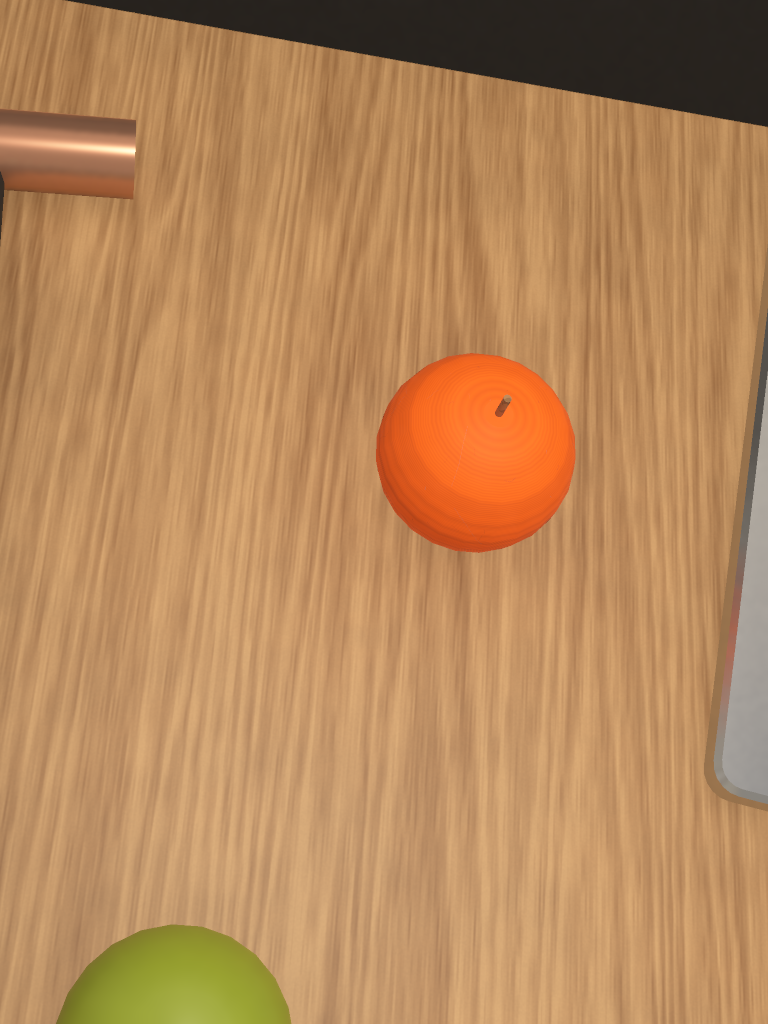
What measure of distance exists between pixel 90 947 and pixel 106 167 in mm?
250

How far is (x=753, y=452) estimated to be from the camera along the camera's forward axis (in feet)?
1.642

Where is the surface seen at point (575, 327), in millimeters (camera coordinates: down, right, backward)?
(-66, 69, -519)

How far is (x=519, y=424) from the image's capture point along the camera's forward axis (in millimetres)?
433

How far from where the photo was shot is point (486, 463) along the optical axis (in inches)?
16.90

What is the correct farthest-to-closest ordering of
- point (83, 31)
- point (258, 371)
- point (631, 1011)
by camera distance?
point (83, 31)
point (258, 371)
point (631, 1011)

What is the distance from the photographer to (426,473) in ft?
1.422

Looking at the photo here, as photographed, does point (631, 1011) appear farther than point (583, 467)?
No

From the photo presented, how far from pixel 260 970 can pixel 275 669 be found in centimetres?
10.2

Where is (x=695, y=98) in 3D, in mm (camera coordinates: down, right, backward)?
(-279, 210, -972)

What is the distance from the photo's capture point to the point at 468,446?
429mm

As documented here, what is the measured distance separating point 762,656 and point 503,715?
0.088 m

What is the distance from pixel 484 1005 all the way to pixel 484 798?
0.200 ft

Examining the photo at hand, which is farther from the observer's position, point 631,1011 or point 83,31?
point 83,31

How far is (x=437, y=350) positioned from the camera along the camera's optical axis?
1.656 feet

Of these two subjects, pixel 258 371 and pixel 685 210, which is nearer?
pixel 258 371

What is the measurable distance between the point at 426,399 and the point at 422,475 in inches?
0.92

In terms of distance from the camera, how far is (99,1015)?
0.357m

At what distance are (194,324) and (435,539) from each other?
0.380ft

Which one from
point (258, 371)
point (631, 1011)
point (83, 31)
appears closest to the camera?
point (631, 1011)

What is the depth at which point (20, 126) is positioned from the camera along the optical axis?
47.6 cm

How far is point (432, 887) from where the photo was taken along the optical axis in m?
0.435

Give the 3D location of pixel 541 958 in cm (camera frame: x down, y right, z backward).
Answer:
(13.4, 4.7, -43.3)
